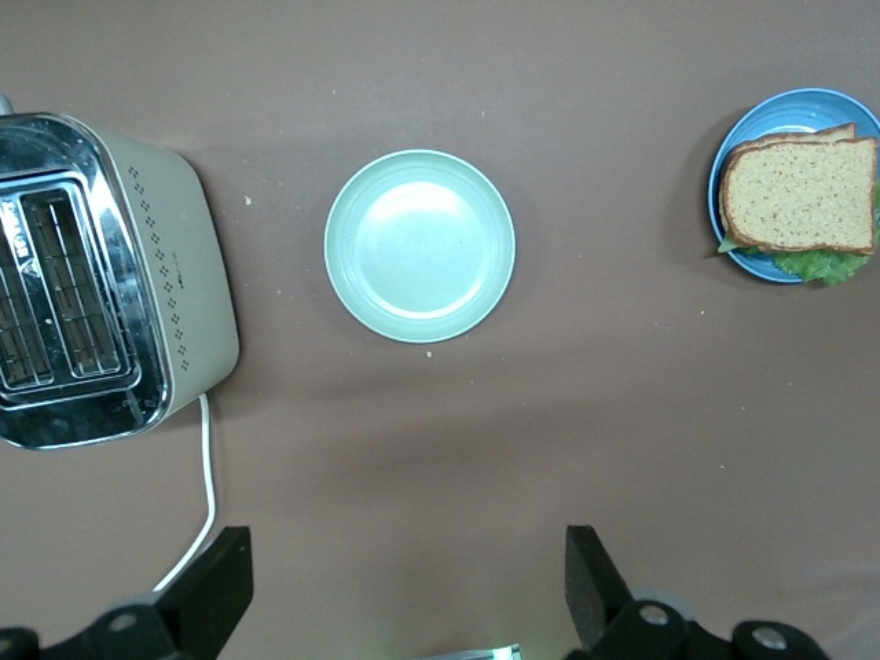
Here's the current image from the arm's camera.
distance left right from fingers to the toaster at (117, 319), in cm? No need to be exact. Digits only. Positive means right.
-24
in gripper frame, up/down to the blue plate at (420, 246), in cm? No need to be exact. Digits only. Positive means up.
12
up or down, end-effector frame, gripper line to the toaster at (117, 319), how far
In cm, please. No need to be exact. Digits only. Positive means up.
5
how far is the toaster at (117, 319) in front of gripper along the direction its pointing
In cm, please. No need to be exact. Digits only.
24
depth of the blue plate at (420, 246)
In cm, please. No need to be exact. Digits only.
57
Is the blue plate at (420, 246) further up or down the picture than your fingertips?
up
